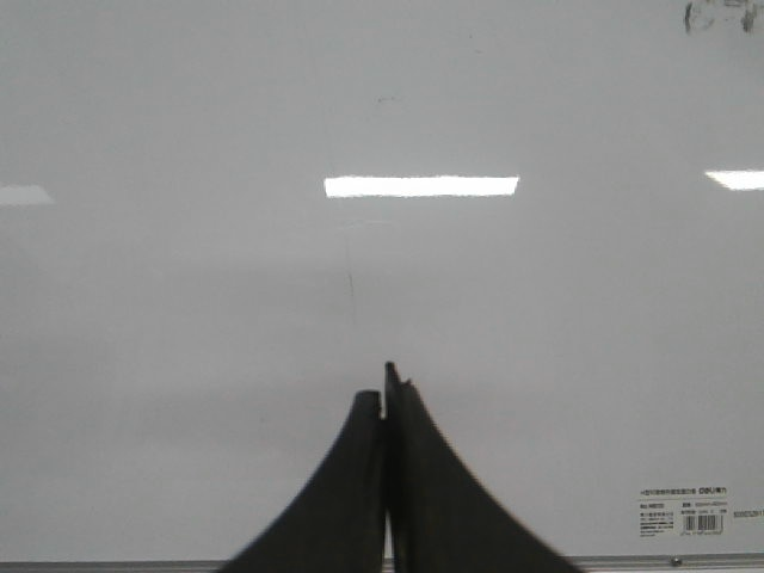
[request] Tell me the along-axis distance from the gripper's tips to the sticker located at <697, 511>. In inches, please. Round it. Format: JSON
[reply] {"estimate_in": 7}
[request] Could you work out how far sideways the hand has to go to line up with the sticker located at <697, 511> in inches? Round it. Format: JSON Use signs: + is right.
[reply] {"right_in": 7}
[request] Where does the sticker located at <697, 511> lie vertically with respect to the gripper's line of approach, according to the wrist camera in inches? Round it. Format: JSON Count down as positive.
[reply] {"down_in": 7}
